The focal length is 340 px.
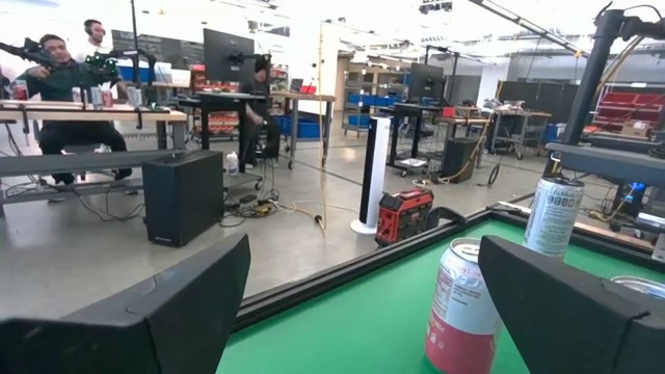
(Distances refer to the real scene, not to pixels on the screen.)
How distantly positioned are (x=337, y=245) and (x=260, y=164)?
196.0 centimetres

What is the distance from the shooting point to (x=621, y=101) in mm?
4254

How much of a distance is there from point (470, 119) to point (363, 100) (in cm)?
144.9

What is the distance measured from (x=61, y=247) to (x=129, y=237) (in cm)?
33.7

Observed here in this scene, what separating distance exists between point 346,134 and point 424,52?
1.663 meters

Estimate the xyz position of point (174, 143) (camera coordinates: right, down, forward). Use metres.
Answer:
(-1.142, -0.328, 2.370)

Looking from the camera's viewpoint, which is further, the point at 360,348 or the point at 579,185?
the point at 579,185

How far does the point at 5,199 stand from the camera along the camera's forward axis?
89.75 inches

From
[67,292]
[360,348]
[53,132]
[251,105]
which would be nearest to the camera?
[360,348]

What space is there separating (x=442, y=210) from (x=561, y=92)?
16.577 feet

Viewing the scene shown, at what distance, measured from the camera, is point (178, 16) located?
165.09 inches

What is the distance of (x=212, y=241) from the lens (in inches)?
83.63

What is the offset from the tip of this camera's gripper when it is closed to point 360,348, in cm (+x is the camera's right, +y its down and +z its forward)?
(1.5, 14.5, 23.7)

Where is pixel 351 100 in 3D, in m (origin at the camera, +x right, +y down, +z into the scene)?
(0.243, -1.346, 5.038)

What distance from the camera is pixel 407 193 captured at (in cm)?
225.6

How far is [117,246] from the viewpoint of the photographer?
1973 millimetres

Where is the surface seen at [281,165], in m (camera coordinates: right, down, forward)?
(-0.633, -0.286, 3.929)

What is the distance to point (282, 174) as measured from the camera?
363.8 centimetres

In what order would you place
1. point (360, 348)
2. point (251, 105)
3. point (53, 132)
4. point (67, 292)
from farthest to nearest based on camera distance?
point (251, 105), point (53, 132), point (67, 292), point (360, 348)

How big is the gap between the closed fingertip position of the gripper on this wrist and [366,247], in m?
2.080

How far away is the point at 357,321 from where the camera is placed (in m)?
0.388

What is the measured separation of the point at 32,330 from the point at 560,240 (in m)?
0.565

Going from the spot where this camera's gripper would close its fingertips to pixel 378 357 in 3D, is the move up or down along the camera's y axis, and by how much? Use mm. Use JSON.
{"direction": "down", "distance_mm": 149}

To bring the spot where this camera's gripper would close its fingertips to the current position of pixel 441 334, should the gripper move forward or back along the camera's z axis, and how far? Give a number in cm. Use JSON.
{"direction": "forward", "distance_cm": 18.9}

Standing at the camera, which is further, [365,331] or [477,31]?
[477,31]

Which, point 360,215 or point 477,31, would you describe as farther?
point 477,31

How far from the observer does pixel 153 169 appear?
1955mm
